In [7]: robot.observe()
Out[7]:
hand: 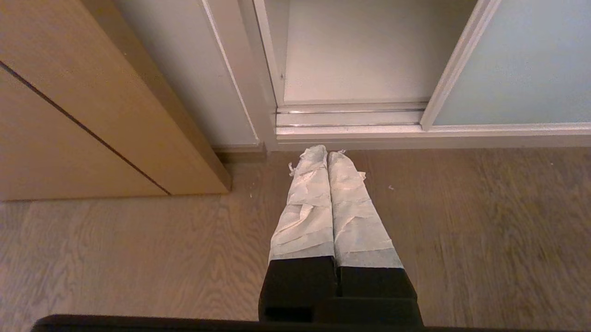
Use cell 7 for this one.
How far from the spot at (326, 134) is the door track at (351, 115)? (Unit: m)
I'd say 0.087 m.

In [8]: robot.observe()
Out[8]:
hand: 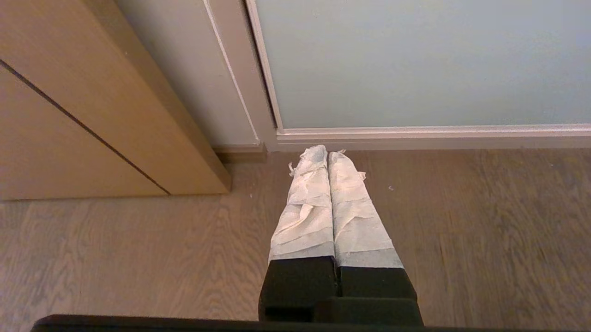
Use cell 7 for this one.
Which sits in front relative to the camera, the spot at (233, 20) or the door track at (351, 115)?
The spot at (233, 20) sits closer.

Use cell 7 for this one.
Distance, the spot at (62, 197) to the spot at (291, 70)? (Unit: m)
I get 0.713 m.

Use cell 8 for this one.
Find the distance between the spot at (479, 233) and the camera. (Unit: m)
It's 0.704 m away.

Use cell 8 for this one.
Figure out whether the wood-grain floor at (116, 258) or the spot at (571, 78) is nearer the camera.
Closer: the spot at (571, 78)

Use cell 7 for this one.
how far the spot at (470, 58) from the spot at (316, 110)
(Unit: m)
I get 0.373 m.

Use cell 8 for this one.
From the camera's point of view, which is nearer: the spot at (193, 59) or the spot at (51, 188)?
The spot at (193, 59) is closer.

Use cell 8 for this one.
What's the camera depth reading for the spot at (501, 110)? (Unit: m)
Somewhere near 0.683 m.

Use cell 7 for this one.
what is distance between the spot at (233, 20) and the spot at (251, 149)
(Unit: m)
Estimated: 0.377 m.

